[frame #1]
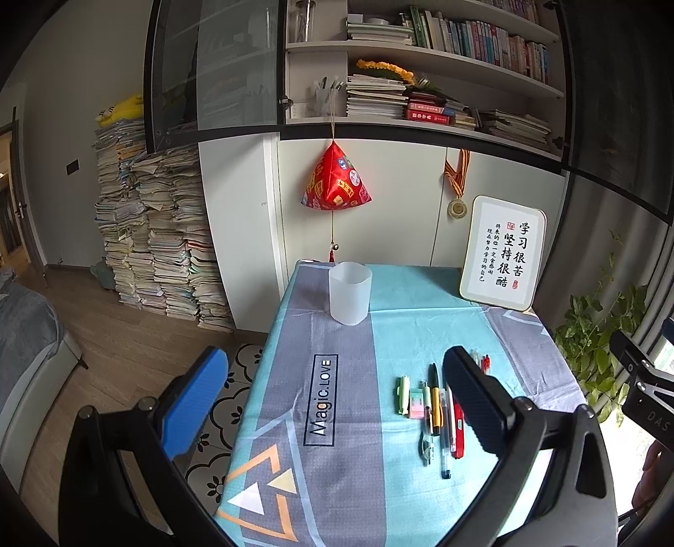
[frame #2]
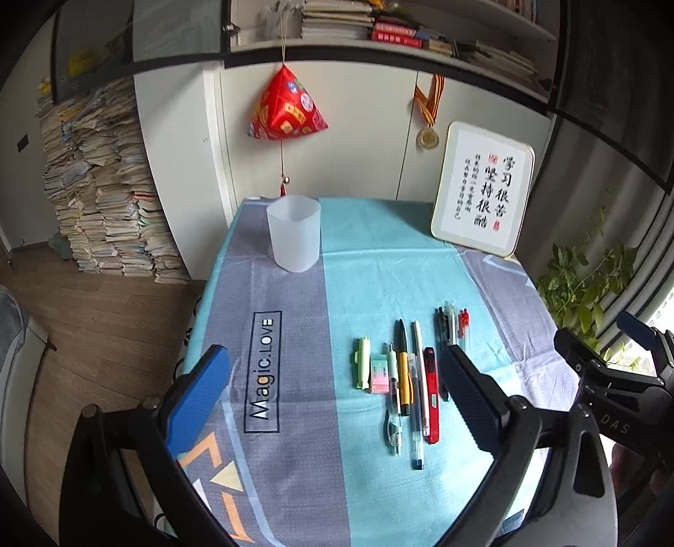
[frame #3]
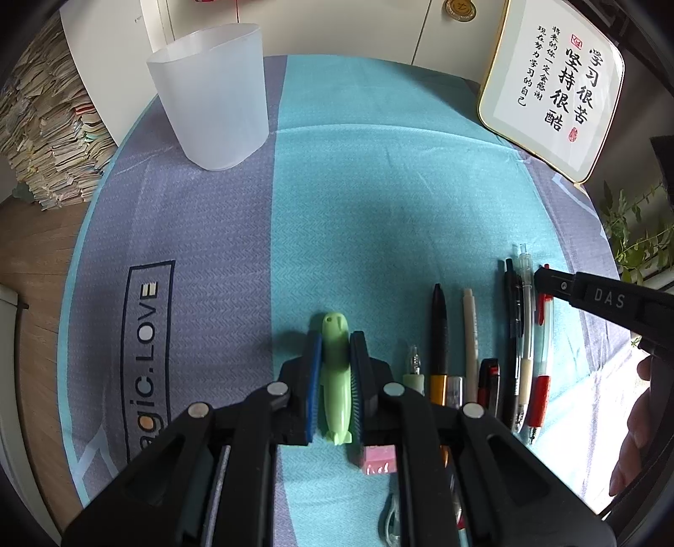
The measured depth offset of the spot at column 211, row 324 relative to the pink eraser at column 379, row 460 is 2.6 centimeters.
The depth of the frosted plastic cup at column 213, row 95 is 11.0 centimeters.
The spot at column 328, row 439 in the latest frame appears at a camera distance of 11.1 centimeters.
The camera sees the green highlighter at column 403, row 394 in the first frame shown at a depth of 33.9 centimeters.
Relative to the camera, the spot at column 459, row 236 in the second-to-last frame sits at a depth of 46.6 centimeters.
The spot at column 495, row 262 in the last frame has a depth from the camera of 16.2 centimeters.
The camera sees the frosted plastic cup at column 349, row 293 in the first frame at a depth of 44.1 centimeters.
